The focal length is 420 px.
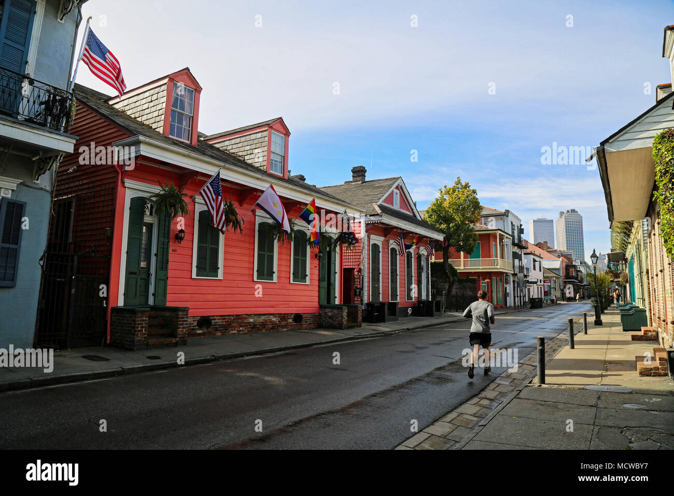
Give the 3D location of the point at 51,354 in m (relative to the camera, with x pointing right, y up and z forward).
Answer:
(-5.97, -2.22, 8.80)

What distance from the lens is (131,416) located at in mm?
5391

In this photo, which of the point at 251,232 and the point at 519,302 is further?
the point at 519,302

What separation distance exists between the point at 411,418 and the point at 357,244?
16225 mm

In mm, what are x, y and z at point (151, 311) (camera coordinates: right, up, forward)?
(-4709, -1596, 10672)

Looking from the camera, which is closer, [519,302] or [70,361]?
[70,361]

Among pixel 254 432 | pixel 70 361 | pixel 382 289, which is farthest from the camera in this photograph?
pixel 382 289

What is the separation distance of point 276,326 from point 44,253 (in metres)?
7.92

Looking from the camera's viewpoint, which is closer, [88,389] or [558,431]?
[558,431]

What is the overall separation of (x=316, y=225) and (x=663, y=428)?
43.9ft

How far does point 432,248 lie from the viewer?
27.6m

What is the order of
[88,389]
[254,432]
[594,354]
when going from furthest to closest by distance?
[594,354] → [88,389] → [254,432]

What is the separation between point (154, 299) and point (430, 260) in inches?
844

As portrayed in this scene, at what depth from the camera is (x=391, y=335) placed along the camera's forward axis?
16281 millimetres

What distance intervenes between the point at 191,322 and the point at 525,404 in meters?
9.40

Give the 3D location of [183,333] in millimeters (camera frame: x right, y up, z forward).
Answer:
(-3998, -2225, 10992)

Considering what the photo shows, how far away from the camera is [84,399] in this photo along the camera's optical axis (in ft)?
20.4

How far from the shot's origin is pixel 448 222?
107 feet

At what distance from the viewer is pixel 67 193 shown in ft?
40.6

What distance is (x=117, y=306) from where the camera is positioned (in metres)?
10.6

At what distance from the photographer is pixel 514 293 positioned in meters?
49.6

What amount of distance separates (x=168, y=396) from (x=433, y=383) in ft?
15.2
